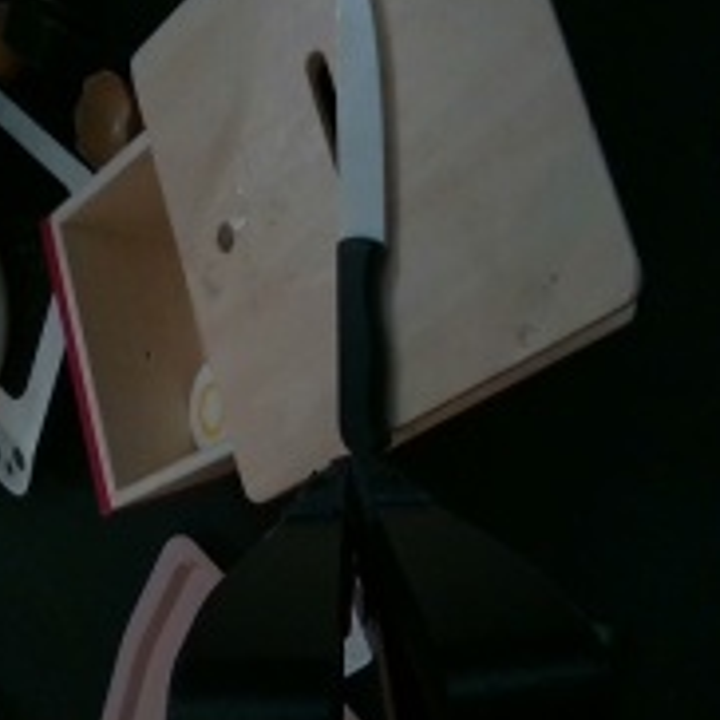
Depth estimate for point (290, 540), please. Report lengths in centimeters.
10.2 cm

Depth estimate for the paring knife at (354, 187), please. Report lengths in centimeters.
21.1 cm

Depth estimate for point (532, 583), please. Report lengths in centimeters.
8.6 cm

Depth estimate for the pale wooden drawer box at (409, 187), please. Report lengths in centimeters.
20.7 cm

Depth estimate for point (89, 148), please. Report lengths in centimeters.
38.1 cm

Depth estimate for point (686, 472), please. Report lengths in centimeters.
26.9 cm

